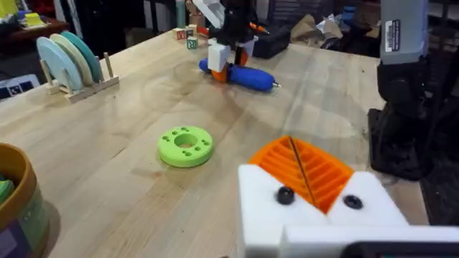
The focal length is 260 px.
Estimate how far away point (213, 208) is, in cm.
34.1
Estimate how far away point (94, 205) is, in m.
0.336
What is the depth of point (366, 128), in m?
0.512
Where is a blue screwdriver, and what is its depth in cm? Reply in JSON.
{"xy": [252, 78], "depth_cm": 60.1}
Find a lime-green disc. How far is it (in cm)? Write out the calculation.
Pixel: (185, 144)
Opposite edges: (158, 146), (212, 146)
Size in pixels = 212 - 158 = 54 px
Physical size ≈ 8.5 cm
Depth = focal length × physical size / size in pixels = 260 × 8.5 / 54 = 40.9 cm
